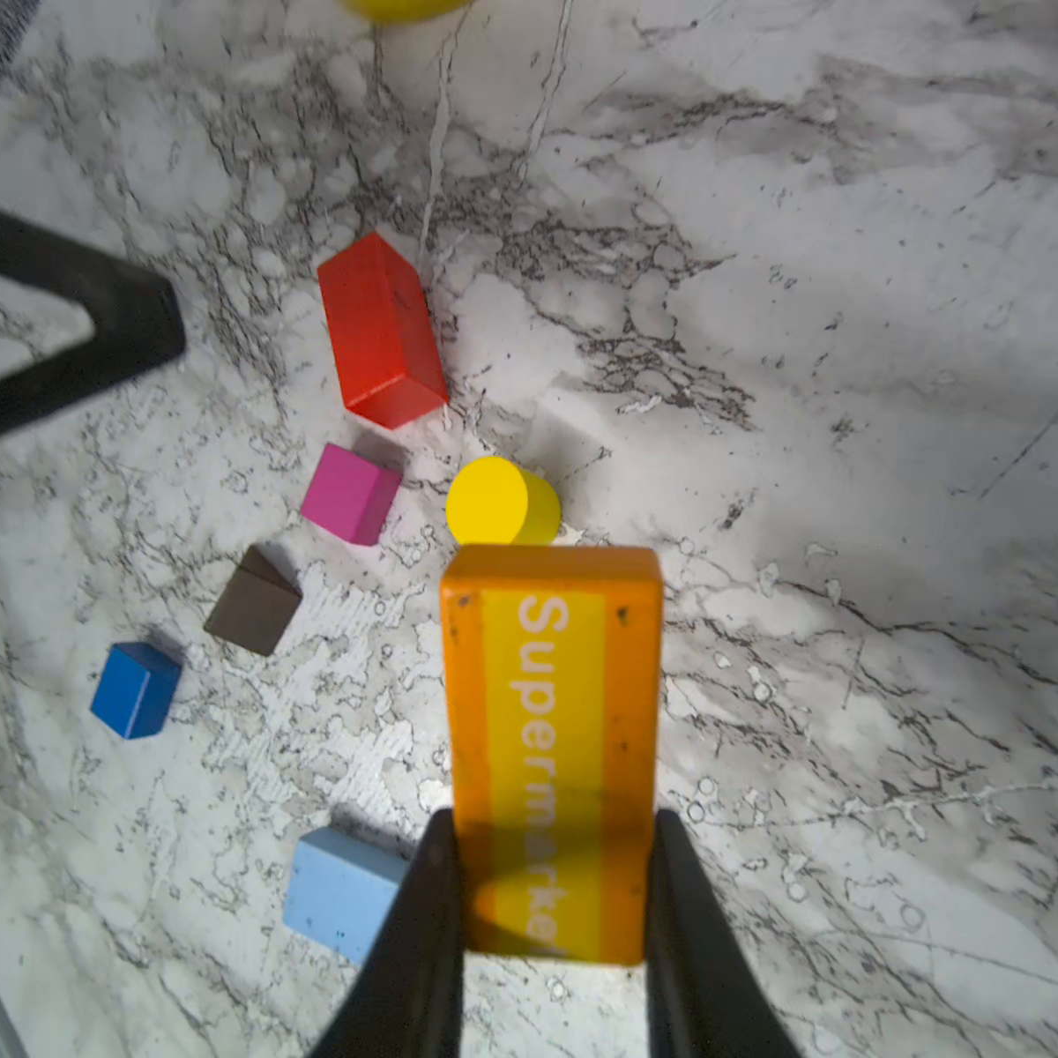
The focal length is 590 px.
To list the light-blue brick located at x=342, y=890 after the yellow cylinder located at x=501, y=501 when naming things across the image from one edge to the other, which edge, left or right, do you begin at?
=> right
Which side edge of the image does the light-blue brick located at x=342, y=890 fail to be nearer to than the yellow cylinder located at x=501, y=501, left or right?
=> right
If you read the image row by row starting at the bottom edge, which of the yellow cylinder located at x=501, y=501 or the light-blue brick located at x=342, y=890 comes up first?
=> the light-blue brick
